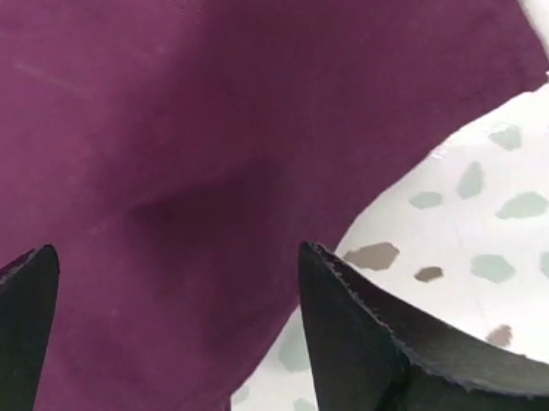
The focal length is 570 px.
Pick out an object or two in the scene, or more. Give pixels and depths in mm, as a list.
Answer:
- deep purple-maroon folded fabric drape (100, 24): 169 mm

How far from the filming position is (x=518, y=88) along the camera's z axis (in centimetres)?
20.3

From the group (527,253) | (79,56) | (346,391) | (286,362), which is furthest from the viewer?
(286,362)

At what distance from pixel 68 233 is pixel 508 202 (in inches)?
6.26

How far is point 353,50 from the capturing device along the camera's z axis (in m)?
0.186

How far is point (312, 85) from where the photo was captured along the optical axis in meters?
0.185

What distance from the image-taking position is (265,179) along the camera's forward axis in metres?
0.191

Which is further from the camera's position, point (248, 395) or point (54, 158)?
point (248, 395)

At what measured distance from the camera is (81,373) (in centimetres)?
20.1

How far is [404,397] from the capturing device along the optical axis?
0.080 metres

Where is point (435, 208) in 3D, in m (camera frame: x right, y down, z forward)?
(0.060, 0.001, 0.225)

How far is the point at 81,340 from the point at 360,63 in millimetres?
135

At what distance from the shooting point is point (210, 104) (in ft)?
0.573

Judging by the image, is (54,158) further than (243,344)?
No

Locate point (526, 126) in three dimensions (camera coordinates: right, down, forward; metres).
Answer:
(0.088, -0.028, 0.209)

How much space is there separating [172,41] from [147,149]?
0.115 ft

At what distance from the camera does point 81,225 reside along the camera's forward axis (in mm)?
188

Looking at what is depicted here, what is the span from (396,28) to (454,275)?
101mm
